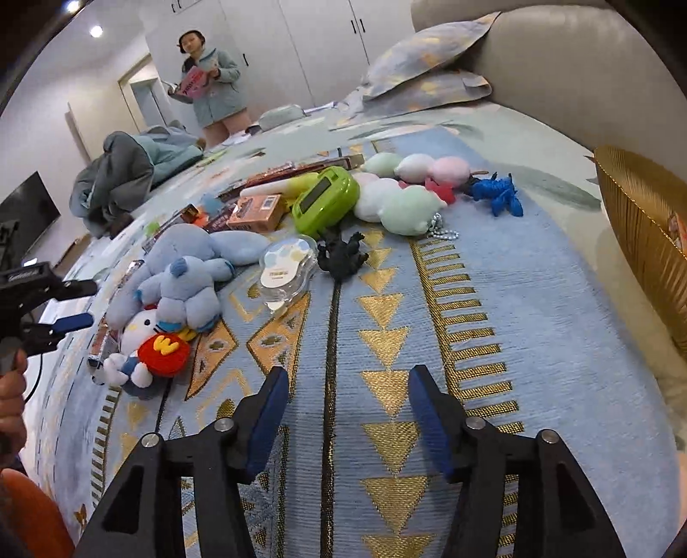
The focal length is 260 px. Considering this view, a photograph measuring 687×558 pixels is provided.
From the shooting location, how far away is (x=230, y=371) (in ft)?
0.50

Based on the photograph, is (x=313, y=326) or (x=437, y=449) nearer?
(x=437, y=449)

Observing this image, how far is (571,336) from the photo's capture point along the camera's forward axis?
0.346 feet

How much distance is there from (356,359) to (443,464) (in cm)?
7.8

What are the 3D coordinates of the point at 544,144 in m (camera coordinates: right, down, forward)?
(0.316, -0.254, 0.276)

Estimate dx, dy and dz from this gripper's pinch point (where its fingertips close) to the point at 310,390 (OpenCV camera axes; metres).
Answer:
(-0.019, 0.008, 0.001)

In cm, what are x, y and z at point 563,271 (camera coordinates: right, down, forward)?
(14.6, -2.2, 13.3)

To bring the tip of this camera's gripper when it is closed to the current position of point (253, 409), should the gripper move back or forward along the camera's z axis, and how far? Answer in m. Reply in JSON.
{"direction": "back", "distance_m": 0.046}

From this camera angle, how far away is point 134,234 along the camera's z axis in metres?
0.48

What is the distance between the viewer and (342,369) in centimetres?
13.4

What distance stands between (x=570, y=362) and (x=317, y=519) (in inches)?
5.59

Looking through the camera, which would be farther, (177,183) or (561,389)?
(177,183)

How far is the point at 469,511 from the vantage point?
0.136 feet

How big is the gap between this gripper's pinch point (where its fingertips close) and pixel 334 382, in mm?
8

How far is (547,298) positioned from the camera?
12.5 cm

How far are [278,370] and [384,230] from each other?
0.482ft

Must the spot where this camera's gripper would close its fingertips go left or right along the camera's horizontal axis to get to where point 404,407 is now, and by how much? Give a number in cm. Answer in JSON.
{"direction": "right", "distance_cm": 2.5}

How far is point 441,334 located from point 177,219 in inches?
13.33

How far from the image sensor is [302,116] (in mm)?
930

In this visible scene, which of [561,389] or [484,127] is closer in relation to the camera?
[561,389]

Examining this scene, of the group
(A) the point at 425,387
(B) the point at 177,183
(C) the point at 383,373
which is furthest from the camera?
(B) the point at 177,183

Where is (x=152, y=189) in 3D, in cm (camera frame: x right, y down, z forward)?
(-88.7, -52.1, 89.1)

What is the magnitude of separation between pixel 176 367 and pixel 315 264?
126mm

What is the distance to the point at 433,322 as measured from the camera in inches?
5.46

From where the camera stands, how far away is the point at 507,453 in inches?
2.36

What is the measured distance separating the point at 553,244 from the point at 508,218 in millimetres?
46

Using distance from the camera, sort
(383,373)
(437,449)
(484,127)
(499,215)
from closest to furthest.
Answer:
1. (437,449)
2. (383,373)
3. (499,215)
4. (484,127)
